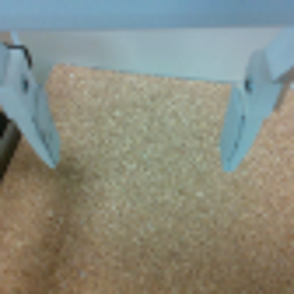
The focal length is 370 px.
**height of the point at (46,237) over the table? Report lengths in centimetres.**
0.0 cm.

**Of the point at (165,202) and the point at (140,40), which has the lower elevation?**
The point at (165,202).

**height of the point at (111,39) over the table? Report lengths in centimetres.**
4.1 cm.

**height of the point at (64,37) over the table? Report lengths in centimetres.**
4.0 cm.

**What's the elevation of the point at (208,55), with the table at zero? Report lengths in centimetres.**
2.5 cm.

